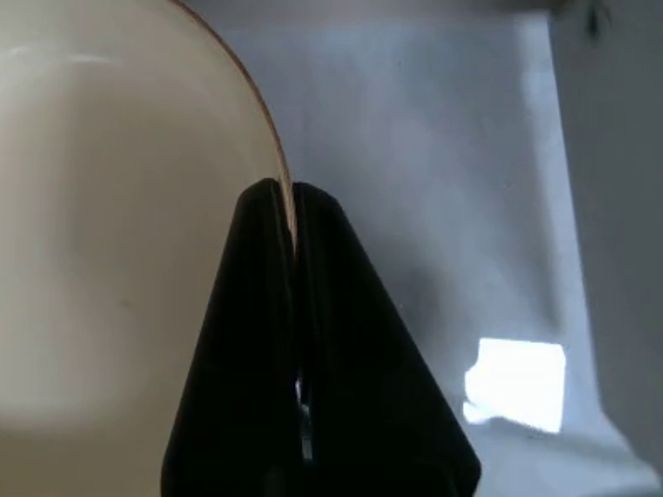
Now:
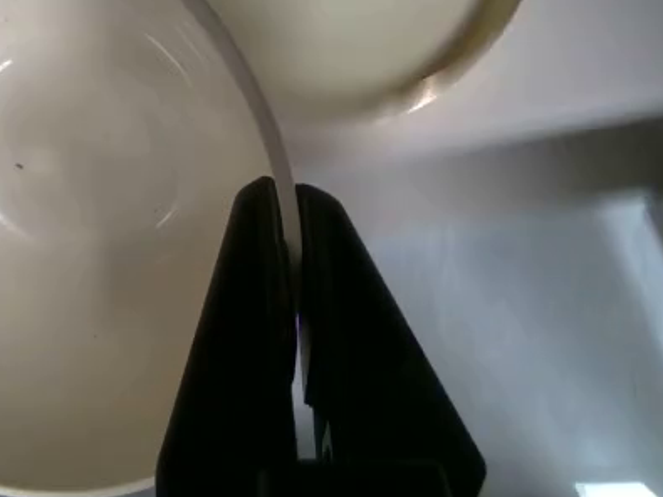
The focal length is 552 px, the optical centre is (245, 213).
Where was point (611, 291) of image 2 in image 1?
[511, 114]
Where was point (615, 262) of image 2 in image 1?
[520, 90]
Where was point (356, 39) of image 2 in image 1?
out of view
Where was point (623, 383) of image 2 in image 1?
[501, 191]
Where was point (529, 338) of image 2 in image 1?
[436, 148]
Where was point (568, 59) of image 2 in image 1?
out of view
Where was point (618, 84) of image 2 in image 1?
out of view
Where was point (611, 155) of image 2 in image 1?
out of view
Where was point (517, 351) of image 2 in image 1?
[424, 158]
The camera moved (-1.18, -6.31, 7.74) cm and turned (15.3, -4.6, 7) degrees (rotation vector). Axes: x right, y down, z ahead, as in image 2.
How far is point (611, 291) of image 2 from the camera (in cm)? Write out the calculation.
Match in image 1: (511, 114)
Lens distortion: small
Corrected for the turn = (511, 114) rotated by (-15.3, 4.6, -7) degrees = (556, 226)
Disparity in y = 226 − 291 = -65 px
Pixels from centre = 226 − 213 = 13 px
Depth = (focal length × move down − pixels from centre × move ahead) / disparity = (552 × (-6.31) − 13 × 7.74) / (-65) = (-3483.12 − 100.62) / (-65) = -3583.74 / (-65) = 55.1 cm
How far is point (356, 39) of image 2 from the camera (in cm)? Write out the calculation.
Match in image 1: out of view, so can't triangulate
Depth by eye ≈ 25.6 cm
